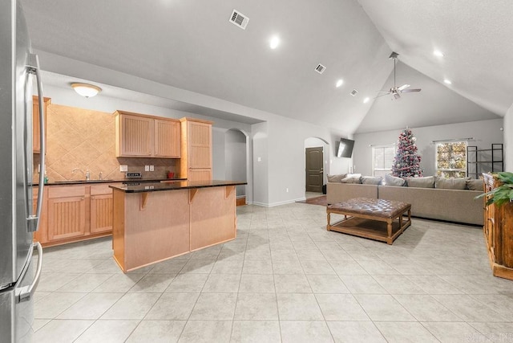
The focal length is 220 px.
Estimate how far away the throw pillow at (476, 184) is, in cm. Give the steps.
Edges: (467, 184), (483, 184)
Actual size ≈ 31.0 cm
Size in the image = 483 − 467 = 16 px
Depth = focal length × actual size ÷ size in the image = 220 × 31.0 ÷ 16 = 426.2 cm
